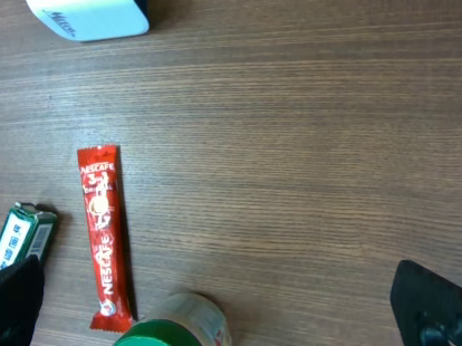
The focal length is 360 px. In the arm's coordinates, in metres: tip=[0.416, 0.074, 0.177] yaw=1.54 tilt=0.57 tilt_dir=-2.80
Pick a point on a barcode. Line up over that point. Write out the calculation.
Barcode: at (44, 230)
Where the gripper would land: (274, 214)
Error right in the image ≈ -0.195 m
Error up in the image ≈ -0.018 m
Image right, in the arm's axes = (cos(yaw), sin(yaw)) = (cos(1.54), sin(1.54)) = (0.031, 1.000)
Image up, in the arm's axes = (-sin(yaw), cos(yaw)) = (-1.000, 0.031)
Move = error right × image right + error up × image up = -0.195 × (0.031, 1.000) + (-0.018) × (-1.000, 0.031) = (0.012, -0.196) m
Target = tip + move = (0.416, 0.074) + (0.012, -0.196) = (0.428, -0.122) m
Length of the move = √(0.012² + (-0.196)²) = 0.196 m
Lined up already (within 0.02 m)? 0.196 ≥ 0.02, so no
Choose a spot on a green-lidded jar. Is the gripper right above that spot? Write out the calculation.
Green-lidded jar: at (184, 323)
Where the gripper would land: (274, 214)
Error right in the image ≈ -0.053 m
Error up in the image ≈ -0.066 m
Image right, in the arm's axes = (cos(yaw), sin(yaw)) = (cos(1.54), sin(1.54)) = (0.031, 1.000)
Image up, in the arm's axes = (-sin(yaw), cos(yaw)) = (-1.000, 0.031)
Move = error right × image right + error up × image up = -0.053 × (0.031, 1.000) + (-0.066) × (-1.000, 0.031) = (0.064, -0.055) m
Target = tip + move = (0.416, 0.074) + (0.064, -0.055) = (0.480, 0.019) m
Length of the move = √(0.064² + (-0.055)²) = 0.084 m
Lined up (within 0.02 m)? 0.084 ≥ 0.02, so no
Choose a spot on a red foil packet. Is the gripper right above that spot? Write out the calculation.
Red foil packet: at (113, 319)
Where the gripper would land: (274, 214)
Error right in the image ≈ -0.131 m
Error up in the image ≈ -0.089 m
Image right, in the arm's axes = (cos(yaw), sin(yaw)) = (cos(1.54), sin(1.54)) = (0.031, 1.000)
Image up, in the arm's axes = (-sin(yaw), cos(yaw)) = (-1.000, 0.031)
Move = error right × image right + error up × image up = -0.131 × (0.031, 1.000) + (-0.089) × (-1.000, 0.031) = (0.085, -0.134) m
Target = tip + move = (0.416, 0.074) + (0.085, -0.134) = (0.501, -0.060) m
Length of the move = √(0.085² + (-0.134)²) = 0.159 m
Lined up (within 0.02 m)? 0.159 ≥ 0.02, so no
